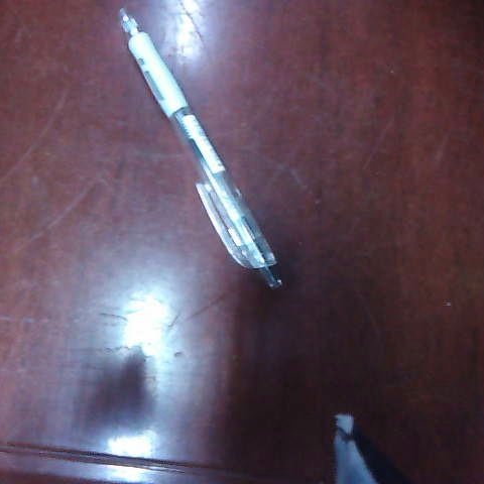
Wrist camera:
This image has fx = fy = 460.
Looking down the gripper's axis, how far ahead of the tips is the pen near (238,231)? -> 4.3in
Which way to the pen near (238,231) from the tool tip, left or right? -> right
